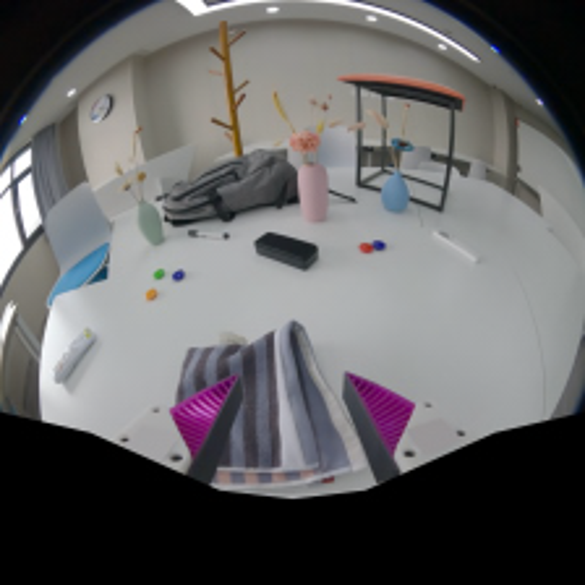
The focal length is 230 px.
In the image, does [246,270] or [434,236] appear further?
[434,236]

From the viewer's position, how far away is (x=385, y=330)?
0.318m

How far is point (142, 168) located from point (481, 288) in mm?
1849

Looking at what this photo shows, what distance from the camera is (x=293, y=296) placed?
0.390m

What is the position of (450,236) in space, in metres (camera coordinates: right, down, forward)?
(0.414, -0.145, 0.482)

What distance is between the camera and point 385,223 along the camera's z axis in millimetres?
568

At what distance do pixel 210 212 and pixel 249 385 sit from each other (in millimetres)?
554

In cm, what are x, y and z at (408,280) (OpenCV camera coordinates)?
(22.0, -2.1, 39.5)

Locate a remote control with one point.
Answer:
(74, 353)

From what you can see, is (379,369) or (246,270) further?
(246,270)

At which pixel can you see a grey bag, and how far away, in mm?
(231, 189), 601 mm

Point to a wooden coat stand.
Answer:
(228, 92)

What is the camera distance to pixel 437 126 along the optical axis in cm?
206.4

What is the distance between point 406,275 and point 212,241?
18.42 inches

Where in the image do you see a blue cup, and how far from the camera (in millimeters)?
(395, 191), 574 millimeters

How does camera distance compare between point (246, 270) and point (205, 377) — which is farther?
point (246, 270)

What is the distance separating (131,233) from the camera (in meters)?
0.721

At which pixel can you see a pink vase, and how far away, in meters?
(312, 189), 0.523 meters

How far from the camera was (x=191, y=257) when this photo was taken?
20.41 inches

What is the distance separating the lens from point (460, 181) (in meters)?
1.019

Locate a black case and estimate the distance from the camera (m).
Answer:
(285, 252), 0.437 m

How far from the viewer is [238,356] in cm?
25.1

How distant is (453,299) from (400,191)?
37.8 cm
